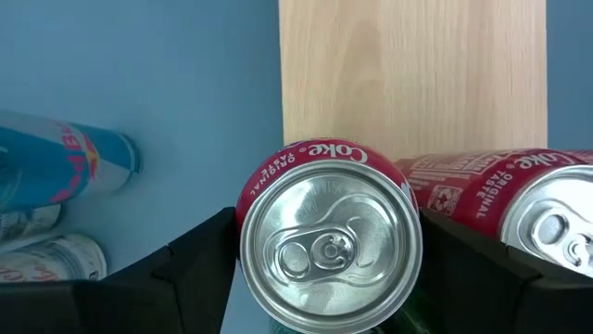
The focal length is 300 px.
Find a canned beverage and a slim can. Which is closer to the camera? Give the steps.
Canned beverage: at (328, 222), depth ≈ 8.8 cm
Slim can: at (25, 223), depth ≈ 21.4 cm
Comparison: 8.8 < 21.4
Answer: canned beverage
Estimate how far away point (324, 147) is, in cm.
9.0
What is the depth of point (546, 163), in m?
0.096
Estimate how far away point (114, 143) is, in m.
0.220
